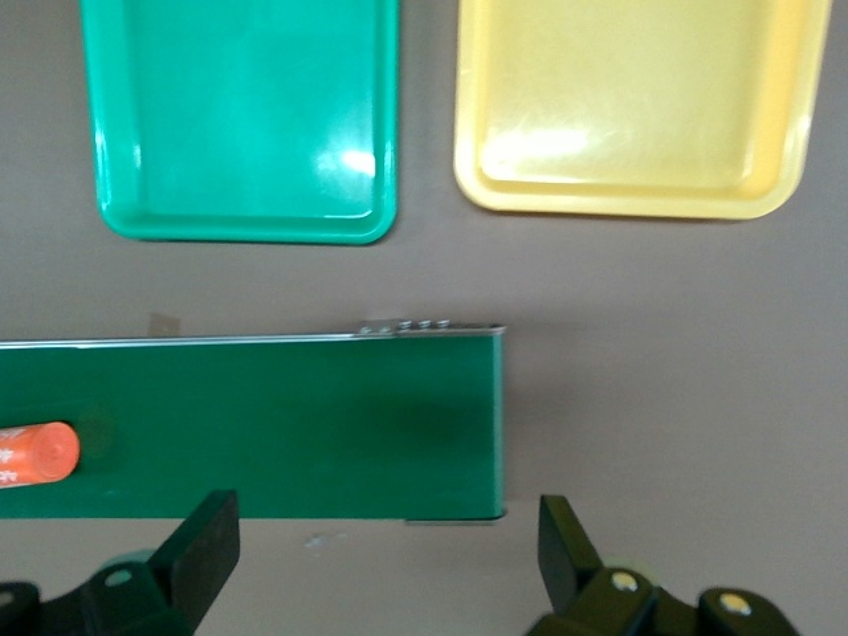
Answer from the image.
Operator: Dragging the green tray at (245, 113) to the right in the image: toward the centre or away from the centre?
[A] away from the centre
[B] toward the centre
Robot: B
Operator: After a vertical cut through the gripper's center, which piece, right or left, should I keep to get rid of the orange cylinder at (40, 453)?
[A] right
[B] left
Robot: A
